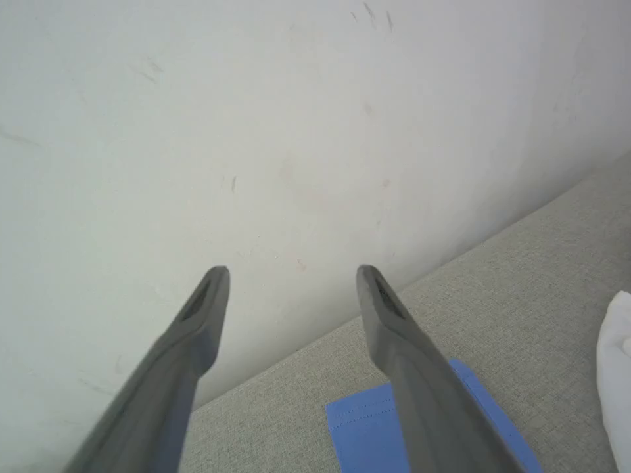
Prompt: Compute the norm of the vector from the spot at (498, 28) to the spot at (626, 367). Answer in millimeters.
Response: Approximately 295 millimeters.

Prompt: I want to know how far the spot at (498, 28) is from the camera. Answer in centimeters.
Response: Approximately 29.6 centimeters.

